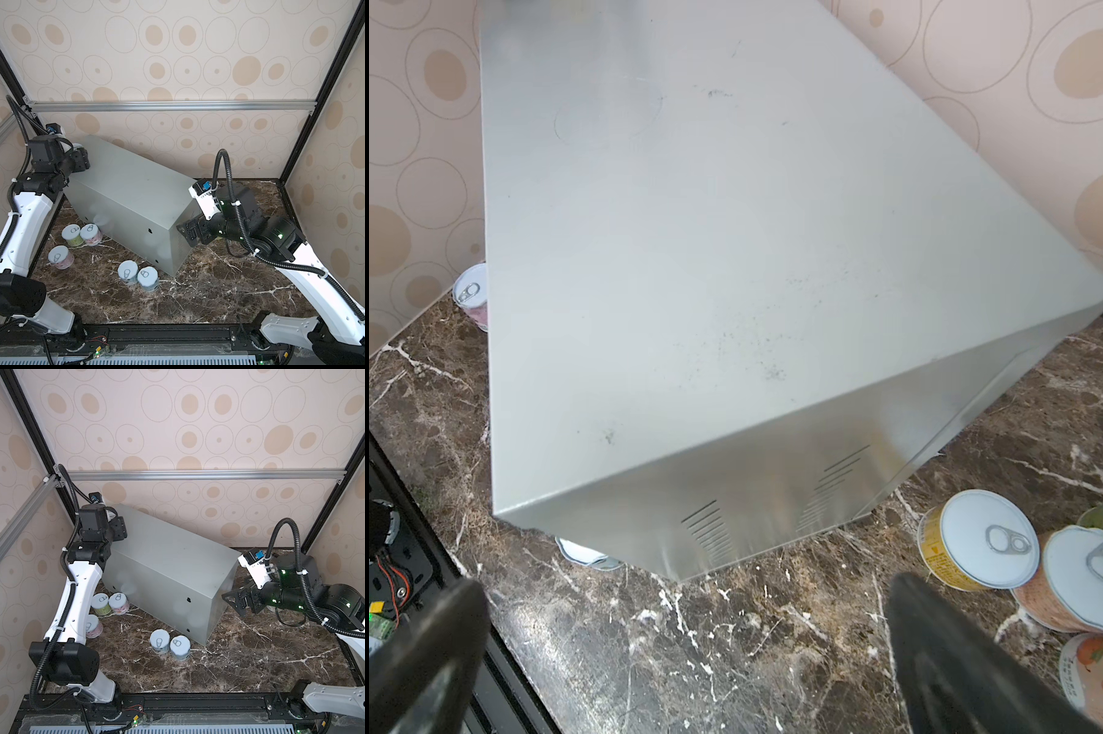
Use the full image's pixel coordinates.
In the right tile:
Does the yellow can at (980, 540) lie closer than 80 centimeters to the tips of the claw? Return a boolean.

True

